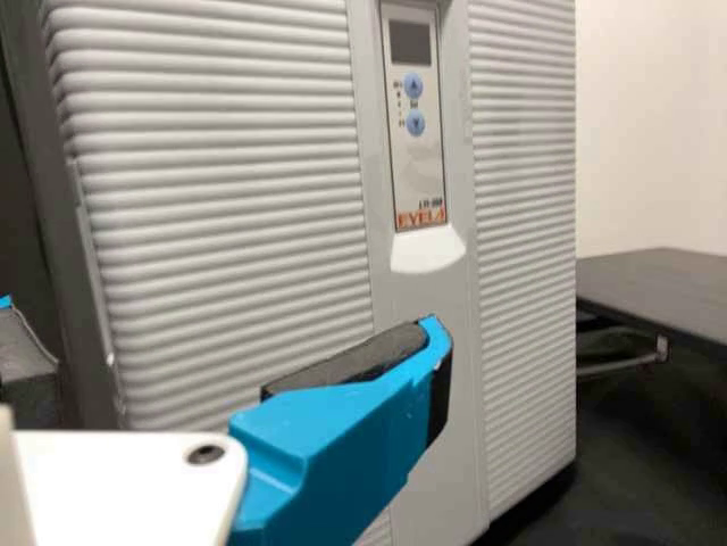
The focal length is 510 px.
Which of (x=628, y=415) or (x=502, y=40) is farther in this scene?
(x=628, y=415)

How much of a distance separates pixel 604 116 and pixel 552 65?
366 millimetres

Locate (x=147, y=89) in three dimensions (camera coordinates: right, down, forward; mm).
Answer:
(-82, -69, 198)

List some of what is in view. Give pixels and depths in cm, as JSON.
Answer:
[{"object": "small control panel", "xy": [417, 114], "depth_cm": 27.1}]

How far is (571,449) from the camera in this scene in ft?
1.288

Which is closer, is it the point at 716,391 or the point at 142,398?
the point at 142,398

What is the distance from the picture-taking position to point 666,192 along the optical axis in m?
0.664

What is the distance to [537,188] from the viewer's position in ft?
1.089

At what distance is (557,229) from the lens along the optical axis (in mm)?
349

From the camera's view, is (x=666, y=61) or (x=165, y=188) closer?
(x=165, y=188)

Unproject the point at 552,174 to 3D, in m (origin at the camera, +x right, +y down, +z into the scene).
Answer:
(0.127, -0.063, 0.339)

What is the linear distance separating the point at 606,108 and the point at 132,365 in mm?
631

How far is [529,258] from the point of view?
1.099 feet

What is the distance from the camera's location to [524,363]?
0.343m

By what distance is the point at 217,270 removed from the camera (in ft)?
0.720

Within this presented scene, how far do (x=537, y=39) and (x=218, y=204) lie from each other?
22.6cm

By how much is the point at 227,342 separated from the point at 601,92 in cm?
59.6

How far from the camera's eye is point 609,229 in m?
0.654
